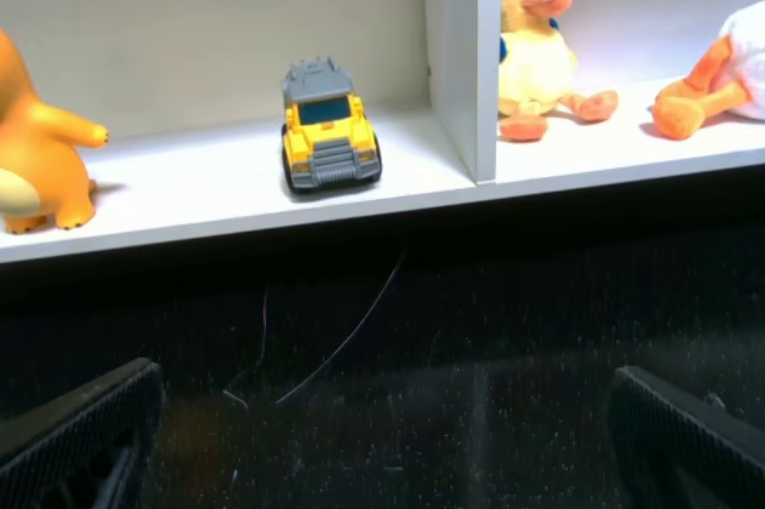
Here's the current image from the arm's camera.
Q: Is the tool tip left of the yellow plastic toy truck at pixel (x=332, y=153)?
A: No.
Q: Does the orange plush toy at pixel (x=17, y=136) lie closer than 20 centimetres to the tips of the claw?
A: No.
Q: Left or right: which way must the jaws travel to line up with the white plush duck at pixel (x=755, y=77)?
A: Right.
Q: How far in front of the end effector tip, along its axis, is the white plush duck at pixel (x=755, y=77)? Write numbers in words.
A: Twenty-six centimetres.
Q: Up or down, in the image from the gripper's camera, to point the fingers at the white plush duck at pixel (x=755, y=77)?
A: Up.
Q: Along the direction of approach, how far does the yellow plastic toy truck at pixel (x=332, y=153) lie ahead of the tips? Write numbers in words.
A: Twenty-one centimetres.
